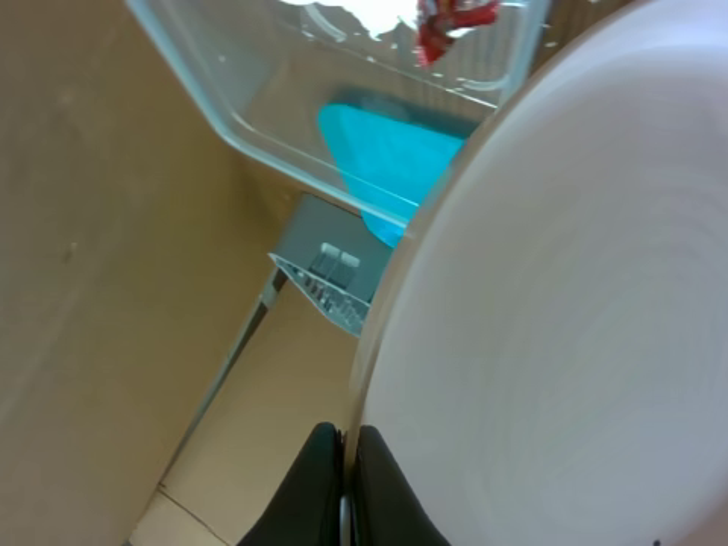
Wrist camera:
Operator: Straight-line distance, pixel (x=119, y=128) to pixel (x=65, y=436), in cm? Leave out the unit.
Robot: 40.5
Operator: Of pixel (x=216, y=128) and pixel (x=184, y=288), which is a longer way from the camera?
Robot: pixel (x=184, y=288)
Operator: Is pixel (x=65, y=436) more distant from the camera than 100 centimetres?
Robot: Nope.
